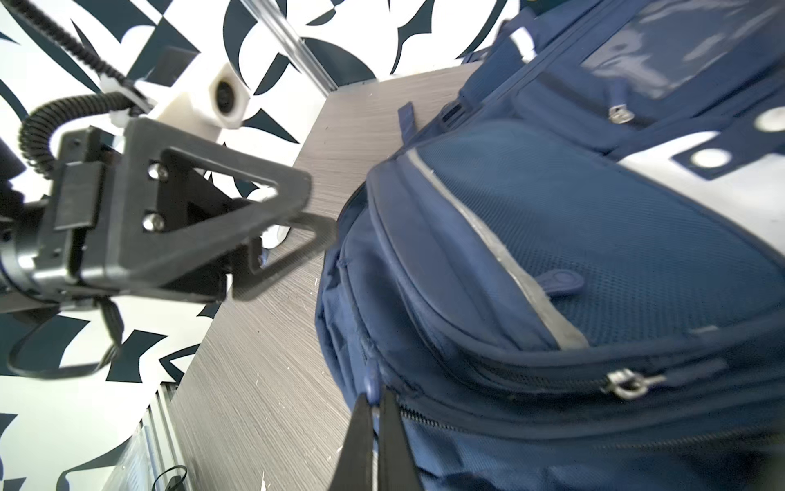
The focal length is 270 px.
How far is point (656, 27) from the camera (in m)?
0.234
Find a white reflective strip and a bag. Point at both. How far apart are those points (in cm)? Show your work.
White reflective strip: pixel (521, 38), depth ≈ 28.7 cm
Bag: pixel (554, 271), depth ≈ 13.1 cm
Offset in the image plane ≈ 22.6 cm
Depth offset = 28.7 − 13.1 = 15.6 cm
Distance = √(offset in the image plane² + depth offset²) = √(22.6² + 15.6²) = 27.5 cm
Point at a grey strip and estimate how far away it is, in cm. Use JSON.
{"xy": [570, 340], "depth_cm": 10.8}
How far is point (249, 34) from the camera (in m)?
0.554
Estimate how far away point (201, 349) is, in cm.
55.4
